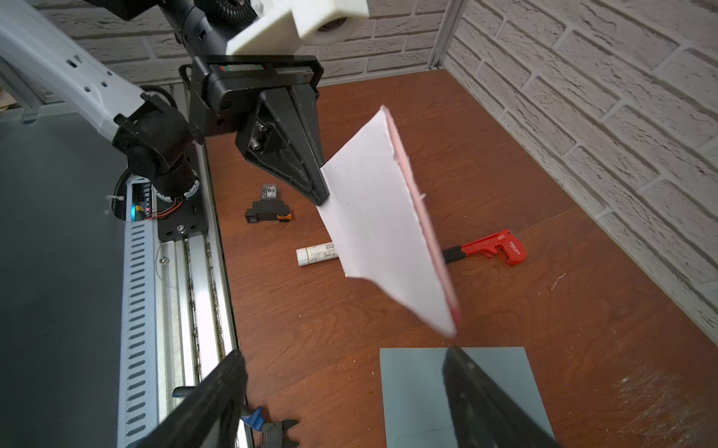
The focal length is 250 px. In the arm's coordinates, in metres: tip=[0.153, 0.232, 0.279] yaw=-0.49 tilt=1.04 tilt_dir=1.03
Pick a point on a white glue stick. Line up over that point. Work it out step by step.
White glue stick: pixel (320, 252)
Going straight down, the gripper lands at: (323, 382)
Gap right in the picture ~ -0.013 m
Gap up in the picture ~ 0.164 m
Picture right, in the arm's axes = (cos(yaw), sin(yaw)) = (cos(-0.49), sin(-0.49)) = (0.882, -0.471)
Picture up, in the arm's axes = (-sin(yaw), cos(yaw)) = (0.471, 0.882)
Move = gap right * picture right + gap up * picture up = -0.013 * (0.882, -0.471) + 0.164 * (0.471, 0.882) = (0.066, 0.151) m
New position = tip + move = (0.153, 0.232) + (0.066, 0.151) = (0.219, 0.383) m
Distance to move = sqrt(0.066**2 + 0.151**2) = 0.165 m
Lined up to begin with (within 0.02 m)? 0.165 >= 0.02, so no
